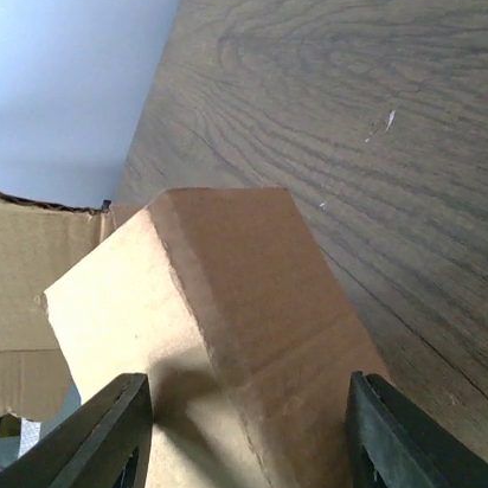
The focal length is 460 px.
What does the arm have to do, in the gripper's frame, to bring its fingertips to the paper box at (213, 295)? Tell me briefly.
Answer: Shift 0.7 cm to the left, 2.1 cm up and 0.6 cm forward.
